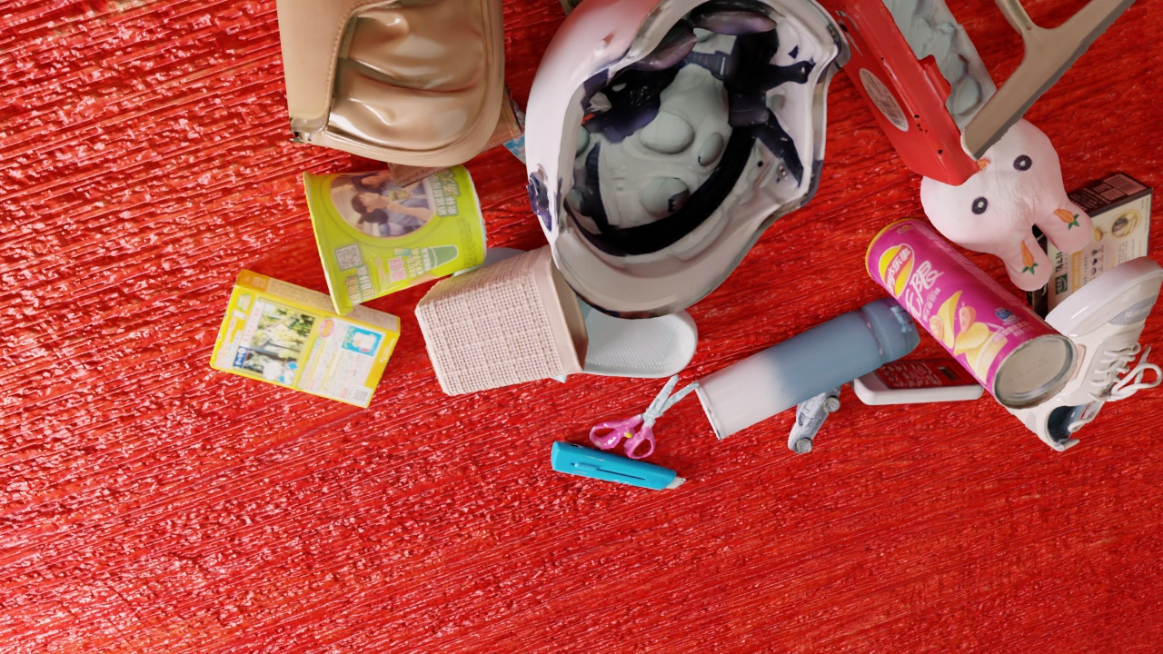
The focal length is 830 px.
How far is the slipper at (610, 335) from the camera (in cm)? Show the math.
Edges: (481, 264), (695, 345)
Actual span across the view ~ 20.5 cm
Apparent span = sqrt((695 - 481)**2 + (345 - 264)**2) = 229 px
Distance from the camera = focal length * actual span / apparent span = 830 * 20.5 / 229 = 74.3 cm
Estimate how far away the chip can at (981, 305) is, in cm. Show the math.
Edges: (883, 228), (1058, 393)
Actual span across the view ~ 20.6 cm
Apparent span = sqrt((1058 - 883)**2 + (393 - 228)**2) = 241 px
Distance from the camera = focal length * actual span / apparent span = 830 * 20.6 / 241 = 70.9 cm
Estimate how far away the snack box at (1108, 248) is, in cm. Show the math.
Edges: (1026, 293), (1150, 219)
Actual span across the view ~ 14.0 cm
Apparent span = sqrt((1150 - 1026)**2 + (293 - 219)**2) = 144 px
Distance from the camera = focal length * actual span / apparent span = 830 * 14.0 / 144 = 80.7 cm
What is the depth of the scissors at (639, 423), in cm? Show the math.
Edges: (597, 447), (698, 381)
Actual span across the view ~ 12.0 cm
Apparent span = sqrt((698 - 597)**2 + (447 - 381)**2) = 121 px
Distance from the camera = focal length * actual span / apparent span = 830 * 12.0 / 121 = 82.3 cm
